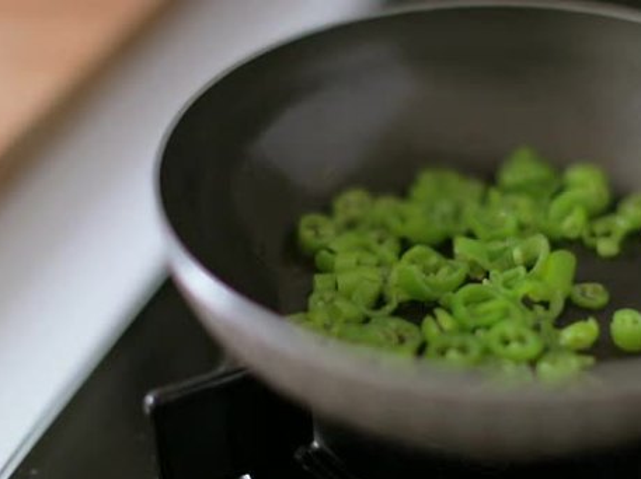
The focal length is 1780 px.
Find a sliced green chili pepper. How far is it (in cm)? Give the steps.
Pixel: (425, 275)
Opposite edges: (389, 278), (464, 272)
Span in pixels = sqrt((464 - 389)^2 + (278 - 272)^2) = 75 px
Actual span: about 2.6 cm
Depth = focal length * actual span / span in pixels = 1780 * 2.6 / 75 = 61.7 cm
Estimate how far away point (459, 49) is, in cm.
67.9
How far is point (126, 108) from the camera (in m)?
0.731
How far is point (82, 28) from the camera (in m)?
0.722
